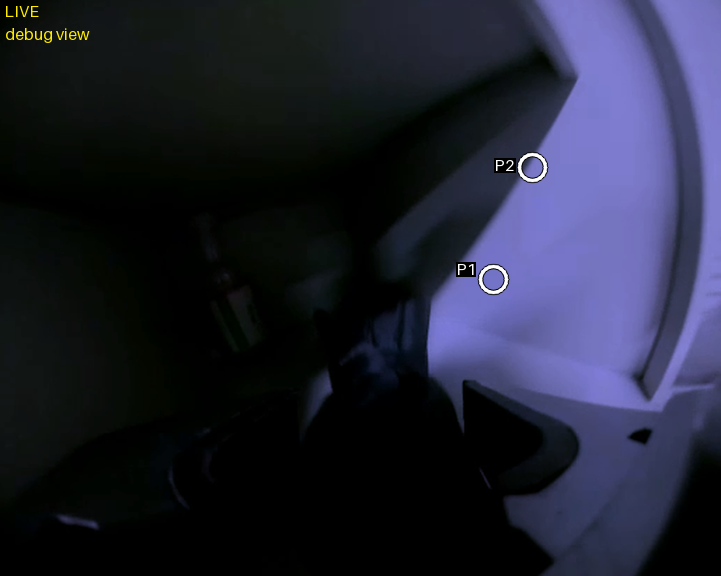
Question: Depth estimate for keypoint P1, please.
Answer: roughly 164 mm

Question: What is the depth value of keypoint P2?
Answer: roughly 100 mm

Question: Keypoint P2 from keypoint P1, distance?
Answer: roughly 96 mm

